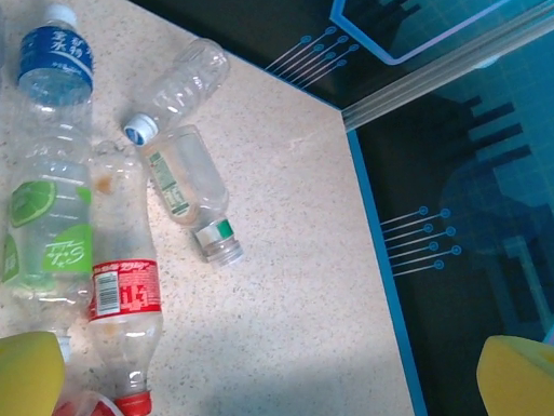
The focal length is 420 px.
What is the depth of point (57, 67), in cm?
36.9
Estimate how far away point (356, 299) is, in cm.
71.9
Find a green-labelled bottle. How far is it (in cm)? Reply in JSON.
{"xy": [46, 241], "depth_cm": 31.4}
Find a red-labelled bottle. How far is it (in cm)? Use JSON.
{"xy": [123, 299], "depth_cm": 34.4}
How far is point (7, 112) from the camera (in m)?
0.38
